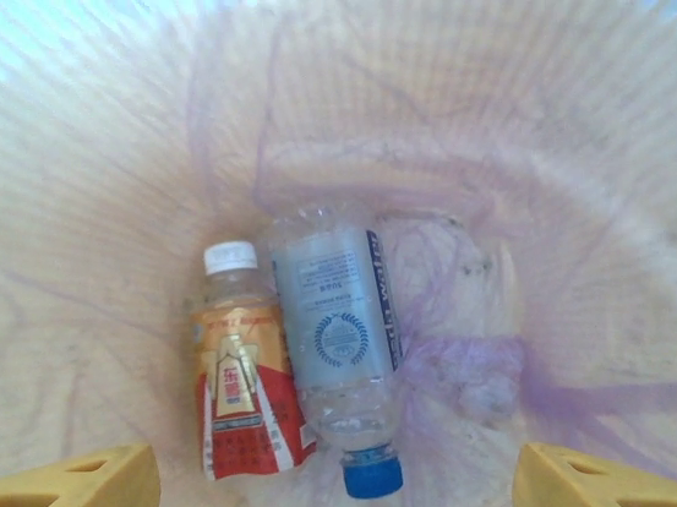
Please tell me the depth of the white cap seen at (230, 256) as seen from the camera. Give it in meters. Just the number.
0.278
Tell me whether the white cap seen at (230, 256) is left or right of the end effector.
left
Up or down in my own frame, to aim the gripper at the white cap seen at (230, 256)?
down
